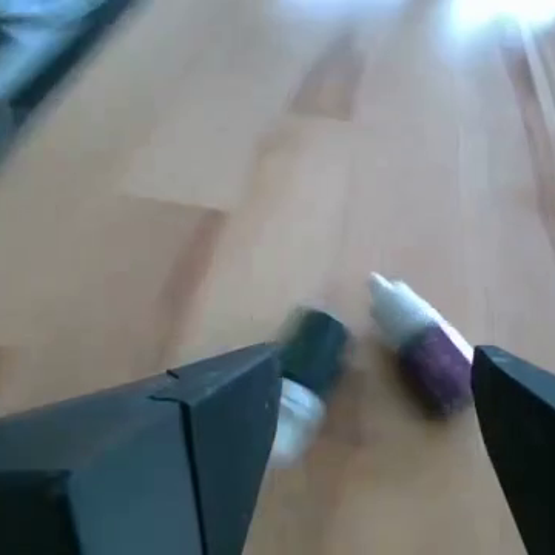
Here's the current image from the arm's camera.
Operator: Test item: indicate whether the bottle at [435, 352] is located left or right of the gripper. Answer in JSON.
Robot: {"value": "right"}
Operator: How far does the arm still need to advance before the fingertips are even with the bottle at [435, 352]? In cm, please. Answer in JSON.
Robot: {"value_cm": 2.8}
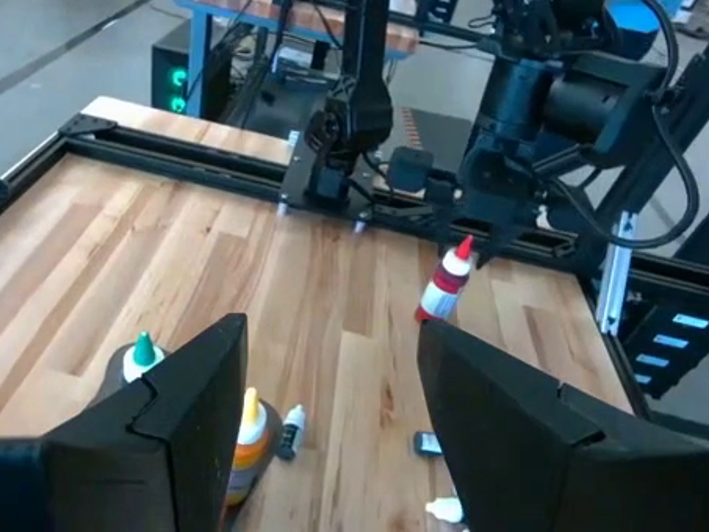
Operator: Test item: indicate whether the white cap at [445, 507] is located left or right of the gripper. Answer in JSON.
Robot: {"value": "right"}
Operator: How far does the arm still need to advance before the fingertips are even with the orange-capped food coloring bottle at [251, 448]? In cm, please. Answer in JSON.
Robot: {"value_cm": 18.0}
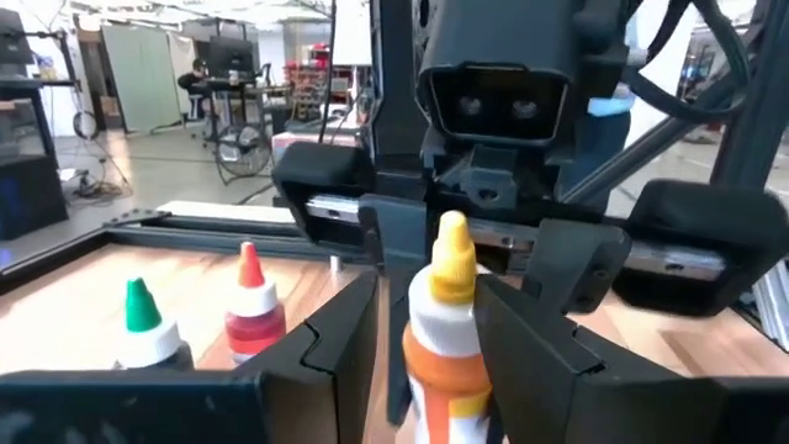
Operator: Test item: indicate whether the small bottle at [255, 310] is located left or right of the gripper. Answer in JSON.
Robot: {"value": "left"}
Operator: How far does the arm still need to advance before the fingertips are even with the small bottle at [255, 310]? In cm, please. Answer in JSON.
Robot: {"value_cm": 9.6}
